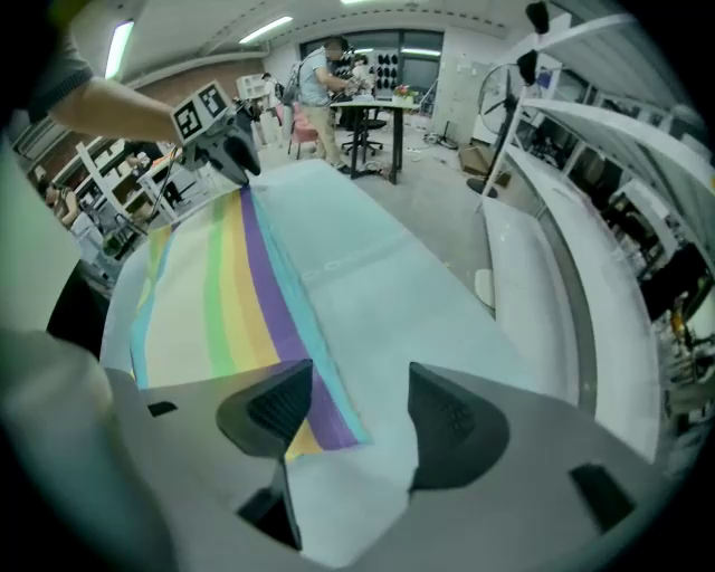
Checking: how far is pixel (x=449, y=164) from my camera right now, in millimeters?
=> 1949 millimeters
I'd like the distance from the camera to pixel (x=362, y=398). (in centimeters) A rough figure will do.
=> 12 centimeters
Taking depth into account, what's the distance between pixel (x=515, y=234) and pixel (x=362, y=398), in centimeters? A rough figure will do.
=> 143 centimeters
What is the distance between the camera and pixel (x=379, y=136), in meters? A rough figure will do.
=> 2.60 meters
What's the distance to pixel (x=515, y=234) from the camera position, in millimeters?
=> 923 millimeters
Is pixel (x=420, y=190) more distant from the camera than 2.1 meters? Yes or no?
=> no
